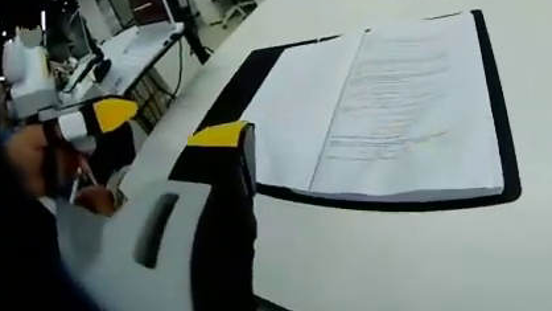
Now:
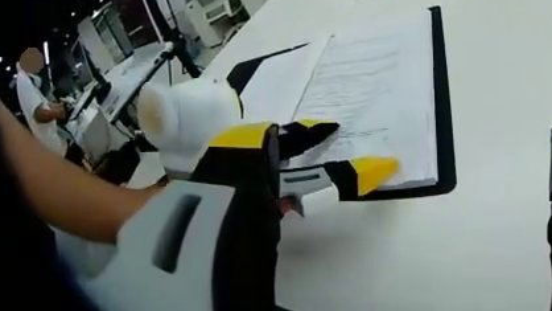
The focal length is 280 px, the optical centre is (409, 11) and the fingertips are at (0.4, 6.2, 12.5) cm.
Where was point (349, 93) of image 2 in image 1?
[396, 95]
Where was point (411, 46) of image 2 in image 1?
[458, 50]
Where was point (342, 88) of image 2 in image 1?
[388, 88]
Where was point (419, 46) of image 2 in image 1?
[467, 50]
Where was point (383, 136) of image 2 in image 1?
[441, 143]
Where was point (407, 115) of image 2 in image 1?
[465, 122]
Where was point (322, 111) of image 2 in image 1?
[368, 113]
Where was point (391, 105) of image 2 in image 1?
[446, 110]
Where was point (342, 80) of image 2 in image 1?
[386, 80]
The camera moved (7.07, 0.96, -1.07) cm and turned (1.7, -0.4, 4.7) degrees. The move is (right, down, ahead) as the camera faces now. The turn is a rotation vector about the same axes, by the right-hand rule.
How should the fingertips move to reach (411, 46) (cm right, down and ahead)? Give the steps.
In image 1: (458, 50)
Lens distortion: small
Corrected for the turn = (458, 50) rotated by (-1.7, 0.4, -4.7) degrees = (464, 54)
Disparity in x = 464 - 411 = 53 px
Pixels from centre = 464 - 409 = 55 px
Depth = (focal length * move right - pixels from centre * move ahead) / disparity = (280 * 7.07 - 55 * (-1.07)) / 53 = (1979.6 - (-58.85)) / 53 = 2038.45 / 53 = 38.5 cm
Right of the camera = (x - centre x) * depth / focal length = (411 - 409) * 38.5 / 280 = 0.3 cm
Down from the camera = (y - centre y) * depth / focal length = (46 - 11) * 38.5 / 280 = 4.8 cm
From the fingertips = (right, down, depth) - fingertips = (0.3, 4.8, 38.5) - (0.4, 6.2, 12.5) = (-0.1, -1.4, 26.0) cm
Between the fingers? no
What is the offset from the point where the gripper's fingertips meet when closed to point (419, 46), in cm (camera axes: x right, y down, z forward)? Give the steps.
In image 1: (467, 50)
Lens distortion: small
Corrected for the turn = (467, 50) rotated by (-1.7, 0.4, -4.7) degrees = (473, 54)
Disparity in x = 473 - 419 = 54 px
Pixels from centre = 473 - 409 = 64 px
Depth = (focal length * move right - pixels from centre * move ahead) / disparity = (280 * 7.07 - 64 * (-1.07)) / 54 = (1979.6 - (-68.48)) / 54 = 2048.08 / 54 = 37.9 cm
Right of the camera: about 1.3 cm
Down from the camera: about 4.9 cm
From the fingertips = (right, down, depth) - fingertips = (1.3, 4.9, 37.9) - (0.4, 6.2, 12.5) = (0.9, -1.3, 25.4) cm
Between the fingers? no
